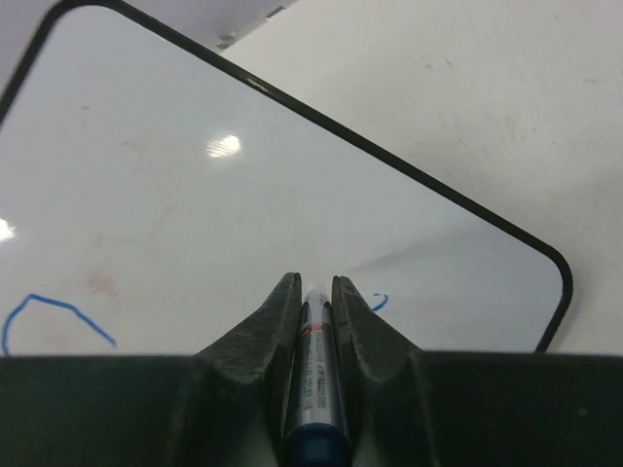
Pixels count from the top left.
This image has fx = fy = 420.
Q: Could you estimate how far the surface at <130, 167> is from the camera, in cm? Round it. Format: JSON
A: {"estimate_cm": 20}
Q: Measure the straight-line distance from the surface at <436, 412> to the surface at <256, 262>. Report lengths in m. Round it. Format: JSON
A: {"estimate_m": 0.18}
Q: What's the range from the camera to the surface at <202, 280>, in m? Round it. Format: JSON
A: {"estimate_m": 0.20}
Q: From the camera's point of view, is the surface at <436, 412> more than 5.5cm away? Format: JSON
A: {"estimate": false}
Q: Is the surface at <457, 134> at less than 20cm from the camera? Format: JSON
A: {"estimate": false}
